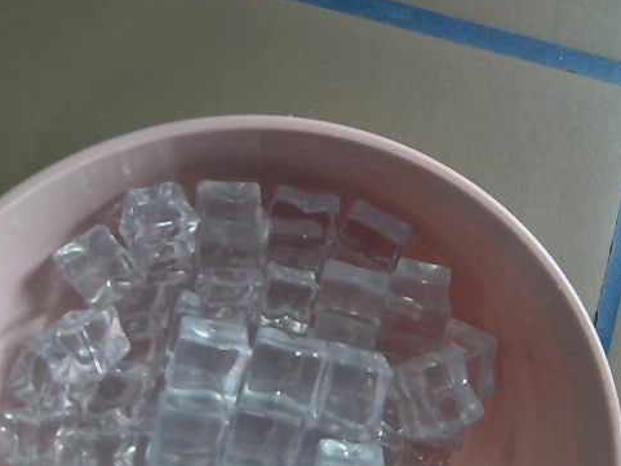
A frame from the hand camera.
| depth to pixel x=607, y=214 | 26 centimeters |
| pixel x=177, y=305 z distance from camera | 20 centimeters |
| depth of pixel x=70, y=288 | 20 centimeters |
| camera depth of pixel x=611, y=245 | 26 centimeters |
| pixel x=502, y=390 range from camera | 21 centimeters |
